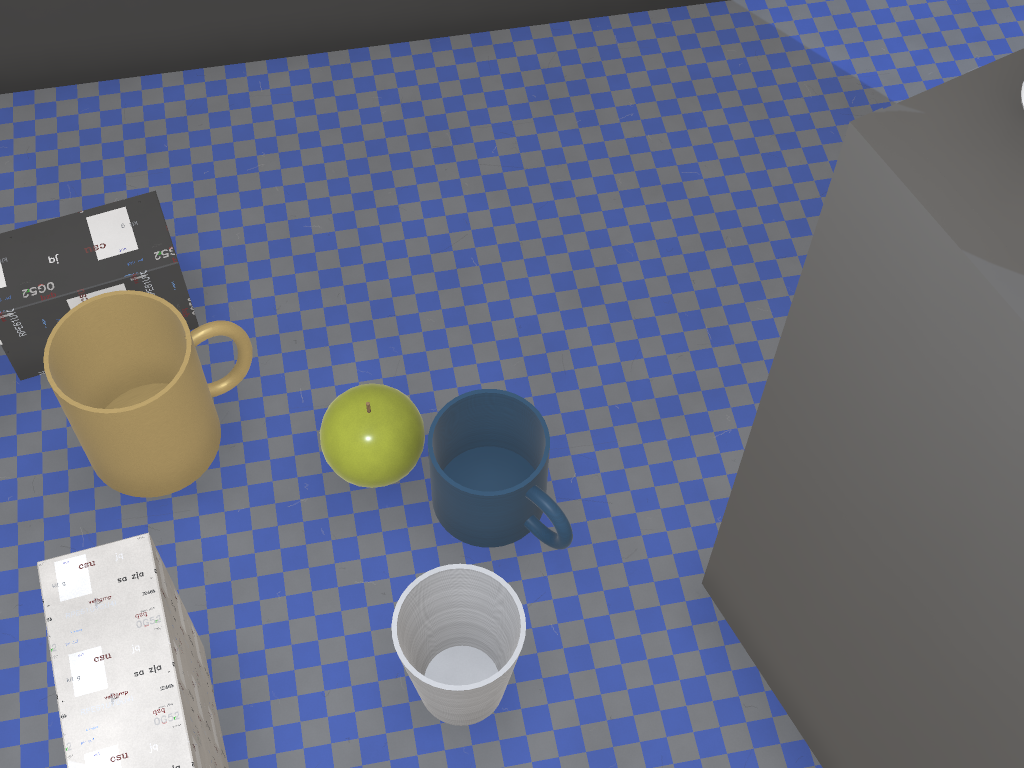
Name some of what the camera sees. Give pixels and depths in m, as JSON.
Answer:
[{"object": "cup", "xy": [459, 640], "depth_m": 0.900}, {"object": "mug", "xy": [491, 460], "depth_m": 0.976}]

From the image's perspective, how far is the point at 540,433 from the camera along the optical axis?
919 millimetres

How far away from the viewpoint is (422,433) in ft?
3.101

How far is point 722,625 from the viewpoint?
92.0cm

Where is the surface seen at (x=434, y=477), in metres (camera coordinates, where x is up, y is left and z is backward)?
(-0.060, 0.050, -0.906)

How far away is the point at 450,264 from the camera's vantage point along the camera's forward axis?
106.7cm

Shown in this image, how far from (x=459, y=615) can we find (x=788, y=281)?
1.235 ft

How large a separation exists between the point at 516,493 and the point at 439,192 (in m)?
0.312

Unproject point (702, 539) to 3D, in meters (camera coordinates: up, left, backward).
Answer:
(-0.105, -0.128, -0.951)

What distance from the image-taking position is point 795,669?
33.26 inches

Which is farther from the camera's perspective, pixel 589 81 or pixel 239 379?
pixel 589 81

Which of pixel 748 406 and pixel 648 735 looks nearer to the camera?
pixel 648 735

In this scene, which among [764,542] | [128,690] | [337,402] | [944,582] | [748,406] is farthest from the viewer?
[748,406]

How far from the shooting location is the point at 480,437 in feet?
3.180

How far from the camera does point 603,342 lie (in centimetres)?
103.2

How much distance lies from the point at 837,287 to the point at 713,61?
0.612 meters

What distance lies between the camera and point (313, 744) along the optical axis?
0.876 m

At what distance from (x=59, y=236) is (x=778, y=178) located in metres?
0.544
